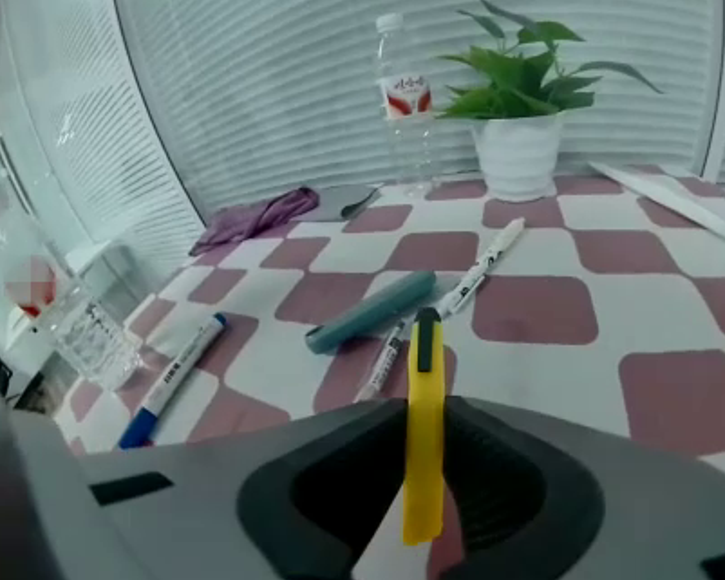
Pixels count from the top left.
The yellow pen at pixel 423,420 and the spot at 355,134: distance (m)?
Approximately 0.445 m.

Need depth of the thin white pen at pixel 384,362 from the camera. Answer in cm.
Approximately 16.7 cm.

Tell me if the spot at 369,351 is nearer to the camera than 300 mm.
Yes.

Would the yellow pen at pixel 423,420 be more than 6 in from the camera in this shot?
No.

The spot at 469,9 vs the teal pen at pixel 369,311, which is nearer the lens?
The teal pen at pixel 369,311.

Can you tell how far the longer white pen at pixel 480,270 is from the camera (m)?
Approximately 0.195 m.

